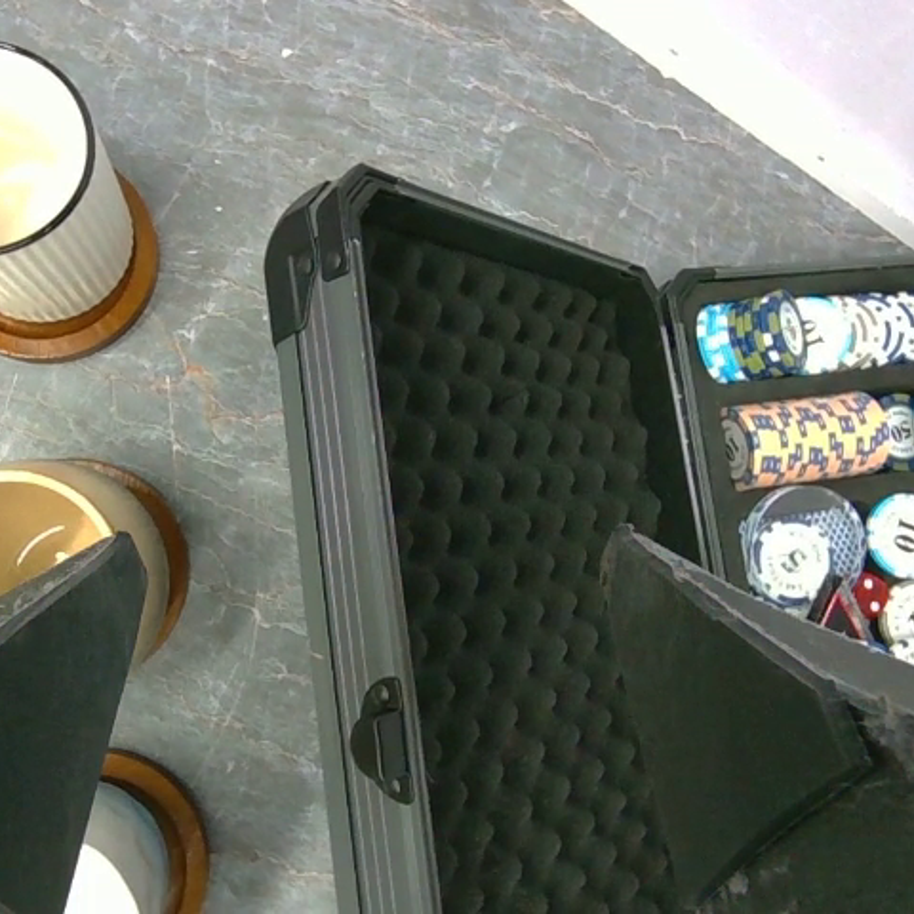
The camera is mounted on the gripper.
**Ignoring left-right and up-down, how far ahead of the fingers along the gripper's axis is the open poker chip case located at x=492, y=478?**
roughly 10.5 centimetres

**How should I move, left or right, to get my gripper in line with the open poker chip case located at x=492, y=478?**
right

